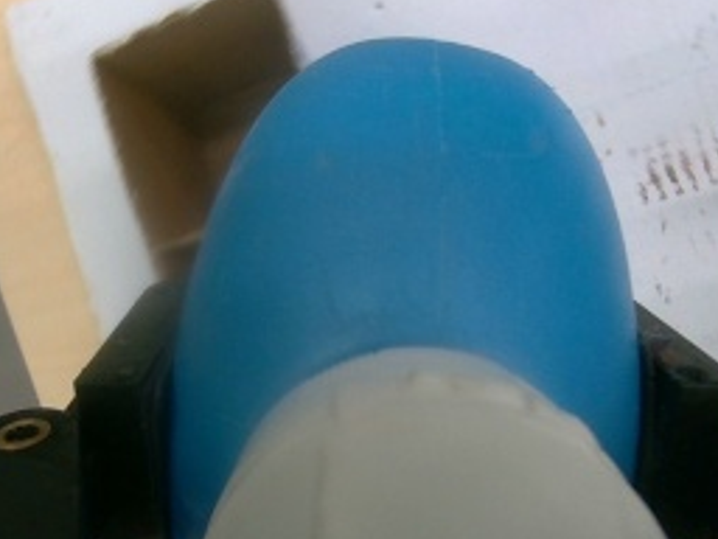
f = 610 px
Prompt: Is the distance from the camera to the point at 666,456 smaller than the distance from the camera to the point at 643,223?
Response: yep

Prompt: Check if the point at 671,7 is closer to camera than the point at 12,388.
Response: yep

Prompt: Is distance camera to the point at 21,144 smaller than 76 cm?
Response: yep

Prompt: What depth does the camera see the point at 122,242 at?
Response: In this image, the depth of the point at 122,242 is roughly 46.9 cm.

